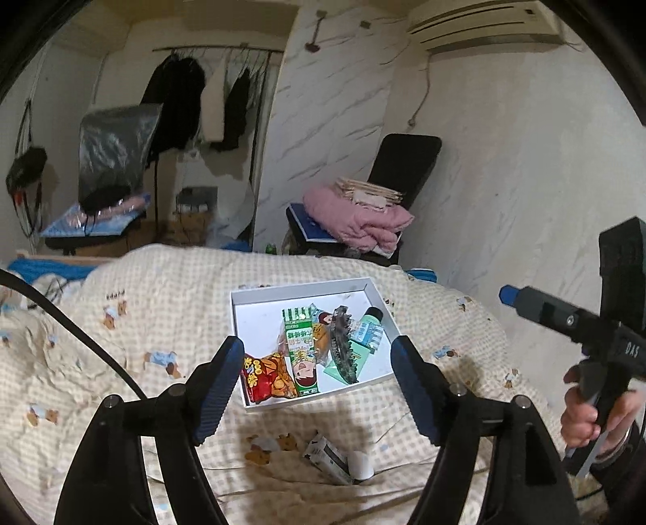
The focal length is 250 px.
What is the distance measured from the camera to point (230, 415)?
276mm

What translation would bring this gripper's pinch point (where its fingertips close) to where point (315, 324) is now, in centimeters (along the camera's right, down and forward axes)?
(-0.2, 4.4, 24.3)

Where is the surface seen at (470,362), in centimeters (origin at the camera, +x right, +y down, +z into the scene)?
(33.9, 19.6, 44.5)

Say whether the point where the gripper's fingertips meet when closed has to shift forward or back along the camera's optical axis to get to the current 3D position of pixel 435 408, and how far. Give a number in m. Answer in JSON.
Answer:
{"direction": "back", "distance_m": 0.066}

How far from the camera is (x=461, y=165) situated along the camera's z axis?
0.758 meters

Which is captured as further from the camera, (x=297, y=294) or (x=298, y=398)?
(x=297, y=294)

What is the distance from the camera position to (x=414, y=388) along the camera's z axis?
8.0 cm

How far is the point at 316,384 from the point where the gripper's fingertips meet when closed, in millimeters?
232

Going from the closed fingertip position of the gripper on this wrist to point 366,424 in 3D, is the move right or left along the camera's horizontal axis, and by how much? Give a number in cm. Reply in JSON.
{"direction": "right", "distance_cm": 7.4}

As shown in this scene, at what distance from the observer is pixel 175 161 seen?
4.697ft

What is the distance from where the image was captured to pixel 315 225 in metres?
0.980

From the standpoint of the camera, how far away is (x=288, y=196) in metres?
1.405

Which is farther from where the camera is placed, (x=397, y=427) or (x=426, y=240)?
(x=426, y=240)

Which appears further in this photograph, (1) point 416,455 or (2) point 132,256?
(2) point 132,256

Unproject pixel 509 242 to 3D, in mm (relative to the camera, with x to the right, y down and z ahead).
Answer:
(592, -94, 592)

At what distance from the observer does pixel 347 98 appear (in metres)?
1.142

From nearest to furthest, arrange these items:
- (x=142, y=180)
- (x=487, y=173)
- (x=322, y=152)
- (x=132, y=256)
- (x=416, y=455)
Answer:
(x=416, y=455)
(x=132, y=256)
(x=487, y=173)
(x=142, y=180)
(x=322, y=152)

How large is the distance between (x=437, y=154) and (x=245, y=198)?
130.0 centimetres

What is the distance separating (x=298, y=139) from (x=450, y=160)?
0.813 meters

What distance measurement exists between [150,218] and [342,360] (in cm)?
186.7

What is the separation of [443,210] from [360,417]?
2.773ft

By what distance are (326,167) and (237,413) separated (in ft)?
4.441

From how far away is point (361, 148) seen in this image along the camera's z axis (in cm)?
133.3

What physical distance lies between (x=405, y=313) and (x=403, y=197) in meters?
0.603

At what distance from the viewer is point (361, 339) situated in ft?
1.243

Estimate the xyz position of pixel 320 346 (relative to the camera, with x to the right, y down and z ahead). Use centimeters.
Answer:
(0.5, 10.8, 35.4)

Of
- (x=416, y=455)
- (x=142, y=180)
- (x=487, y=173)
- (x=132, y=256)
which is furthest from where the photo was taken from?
(x=142, y=180)
